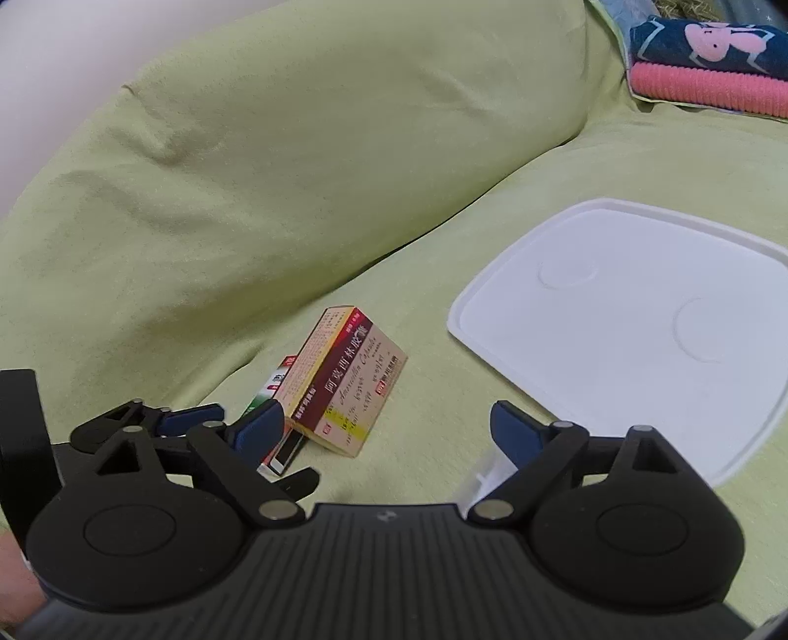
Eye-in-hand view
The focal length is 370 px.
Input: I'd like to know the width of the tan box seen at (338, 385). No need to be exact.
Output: 8 centimetres
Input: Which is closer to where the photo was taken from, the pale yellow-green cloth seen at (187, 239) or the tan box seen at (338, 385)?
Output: The tan box
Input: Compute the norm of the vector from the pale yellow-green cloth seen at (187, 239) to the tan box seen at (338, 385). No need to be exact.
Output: 31 centimetres
